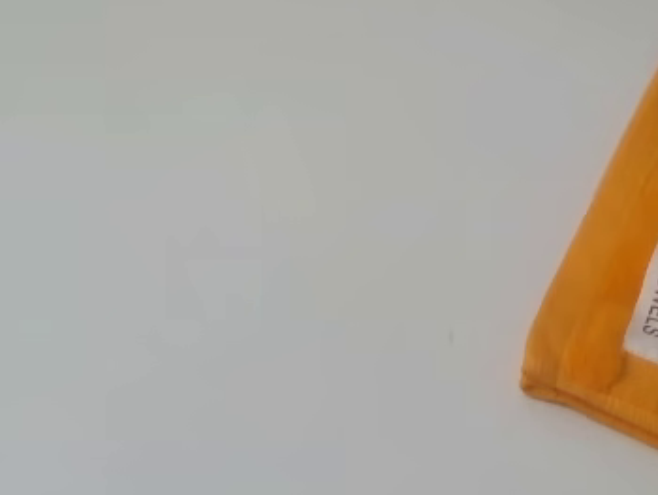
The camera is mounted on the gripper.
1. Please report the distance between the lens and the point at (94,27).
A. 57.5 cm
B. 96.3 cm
A.
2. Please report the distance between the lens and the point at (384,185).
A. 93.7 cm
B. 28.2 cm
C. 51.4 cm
C.
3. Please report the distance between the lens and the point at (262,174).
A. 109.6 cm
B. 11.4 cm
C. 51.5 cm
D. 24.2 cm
C.
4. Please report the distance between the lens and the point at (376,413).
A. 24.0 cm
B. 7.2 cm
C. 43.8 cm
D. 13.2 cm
C.
